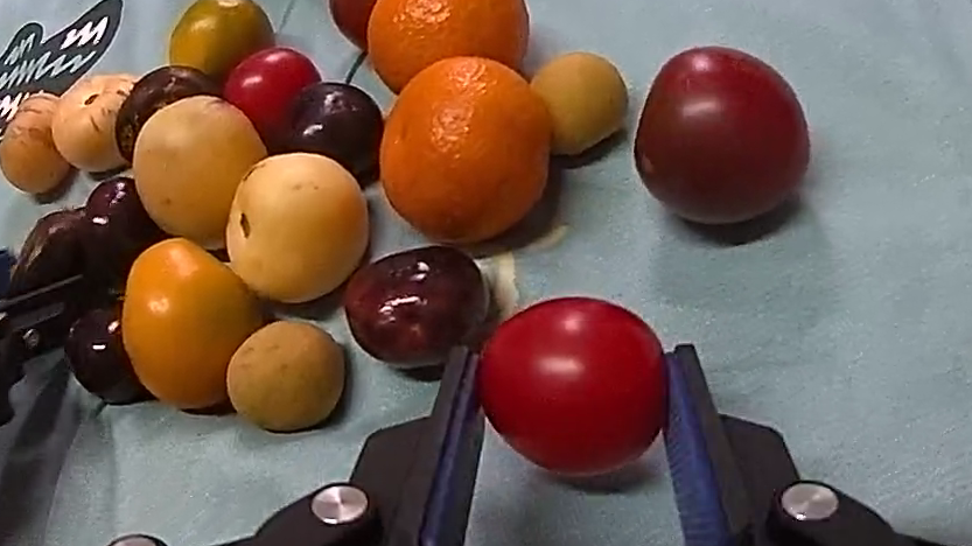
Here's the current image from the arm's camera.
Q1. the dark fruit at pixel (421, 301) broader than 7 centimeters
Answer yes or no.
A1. No.

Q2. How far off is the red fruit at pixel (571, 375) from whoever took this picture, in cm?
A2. 10.8 centimeters.

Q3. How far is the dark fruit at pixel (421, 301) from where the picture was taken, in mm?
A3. 147 millimeters.

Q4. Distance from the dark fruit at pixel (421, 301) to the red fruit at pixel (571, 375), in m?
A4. 0.051 meters.

